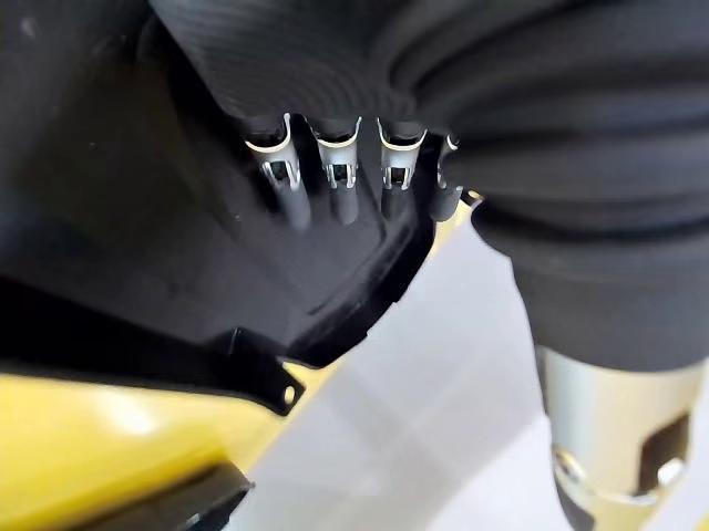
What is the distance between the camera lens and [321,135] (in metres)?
0.12

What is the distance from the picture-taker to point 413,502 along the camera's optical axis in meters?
0.63

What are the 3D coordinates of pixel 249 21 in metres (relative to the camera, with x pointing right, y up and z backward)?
(-0.021, 0.049, -0.064)

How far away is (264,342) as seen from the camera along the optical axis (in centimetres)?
23.6

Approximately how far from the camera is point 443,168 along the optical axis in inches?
2.81

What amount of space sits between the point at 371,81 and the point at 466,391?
63.6cm

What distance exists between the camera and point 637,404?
6.4 cm

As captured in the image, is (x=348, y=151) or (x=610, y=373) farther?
(x=348, y=151)

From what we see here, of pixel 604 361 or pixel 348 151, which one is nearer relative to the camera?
pixel 604 361

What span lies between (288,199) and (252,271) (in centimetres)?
5.4

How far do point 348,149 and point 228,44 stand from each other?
0.06 metres

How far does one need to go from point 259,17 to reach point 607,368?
0.296ft

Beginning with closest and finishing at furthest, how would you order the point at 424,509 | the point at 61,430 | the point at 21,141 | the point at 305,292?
the point at 21,141, the point at 61,430, the point at 305,292, the point at 424,509

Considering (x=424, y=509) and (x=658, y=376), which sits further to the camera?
(x=424, y=509)

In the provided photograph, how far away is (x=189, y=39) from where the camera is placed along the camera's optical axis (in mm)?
70

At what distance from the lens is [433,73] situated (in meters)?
0.06

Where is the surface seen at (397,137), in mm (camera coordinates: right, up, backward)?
(13, 56, -131)

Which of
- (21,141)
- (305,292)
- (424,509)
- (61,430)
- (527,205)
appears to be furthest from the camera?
(424,509)

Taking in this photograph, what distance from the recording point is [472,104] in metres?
0.06

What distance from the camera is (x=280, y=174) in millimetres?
137

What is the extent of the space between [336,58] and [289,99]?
0.02 m

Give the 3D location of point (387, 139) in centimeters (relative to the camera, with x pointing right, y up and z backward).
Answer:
(1.0, 5.7, -13.5)
